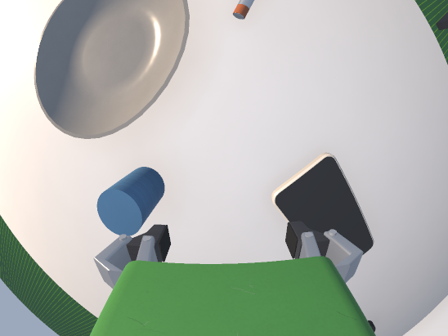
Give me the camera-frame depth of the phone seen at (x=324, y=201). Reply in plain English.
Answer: About 17 cm.
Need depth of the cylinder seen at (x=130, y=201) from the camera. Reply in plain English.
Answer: 12 cm.
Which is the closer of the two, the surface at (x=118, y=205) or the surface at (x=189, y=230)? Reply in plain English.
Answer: The surface at (x=118, y=205) is closer to the camera.
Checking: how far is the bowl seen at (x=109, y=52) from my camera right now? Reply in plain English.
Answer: 14 cm or so.
